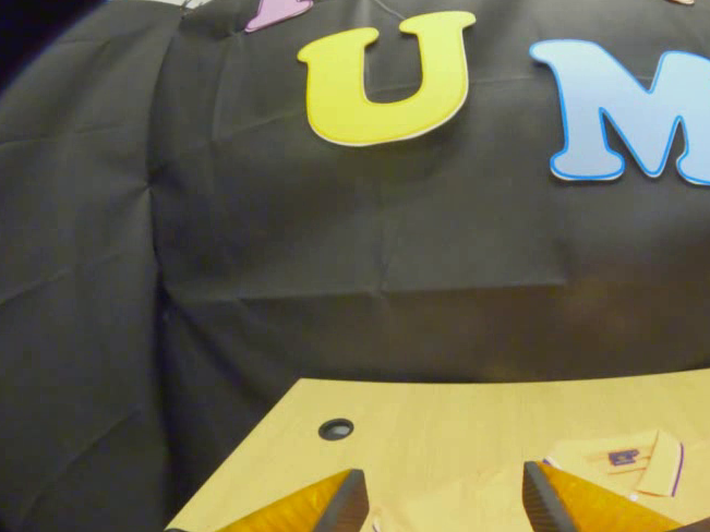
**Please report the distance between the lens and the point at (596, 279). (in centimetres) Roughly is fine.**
Estimated at 46 cm.

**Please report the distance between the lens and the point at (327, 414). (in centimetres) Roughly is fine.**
Estimated at 52 cm.

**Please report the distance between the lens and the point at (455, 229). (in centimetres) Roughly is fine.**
Estimated at 54 cm.

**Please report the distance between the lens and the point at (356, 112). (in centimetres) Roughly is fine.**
Estimated at 58 cm.

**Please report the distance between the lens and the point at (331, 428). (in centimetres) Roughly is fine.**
Estimated at 48 cm.

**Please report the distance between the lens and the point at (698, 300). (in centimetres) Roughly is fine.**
Estimated at 36 cm.

